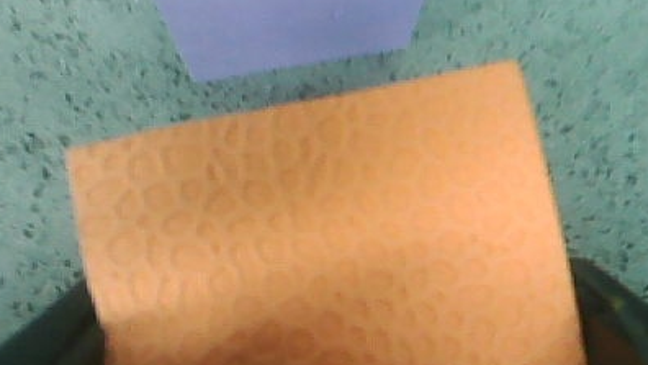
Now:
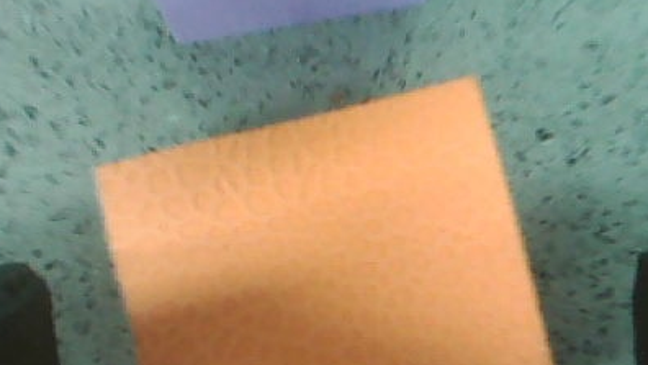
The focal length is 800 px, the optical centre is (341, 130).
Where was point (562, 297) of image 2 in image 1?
hidden
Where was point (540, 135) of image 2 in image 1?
hidden
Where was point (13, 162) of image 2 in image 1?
[48, 184]
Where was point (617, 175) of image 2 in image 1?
[575, 196]
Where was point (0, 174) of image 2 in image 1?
[36, 194]
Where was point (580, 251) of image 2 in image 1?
hidden
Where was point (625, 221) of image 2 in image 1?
[585, 234]
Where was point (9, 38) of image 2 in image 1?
[47, 79]
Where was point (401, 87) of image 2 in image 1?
hidden
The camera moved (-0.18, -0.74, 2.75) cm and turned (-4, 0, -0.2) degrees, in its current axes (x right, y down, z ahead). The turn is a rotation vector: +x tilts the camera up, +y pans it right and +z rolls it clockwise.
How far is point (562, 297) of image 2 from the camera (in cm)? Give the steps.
In image 1: hidden, so can't triangulate
Depth by eye ≈ 17.6 cm
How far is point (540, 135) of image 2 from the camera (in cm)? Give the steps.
In image 1: hidden, so can't triangulate
Depth by eye ≈ 18.5 cm
